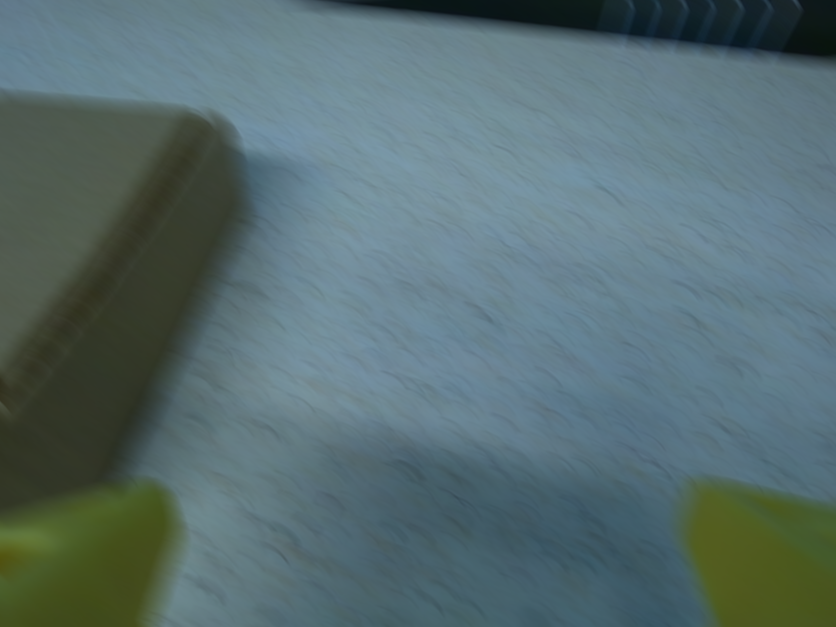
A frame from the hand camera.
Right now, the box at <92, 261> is 126 mm from the gripper tips.
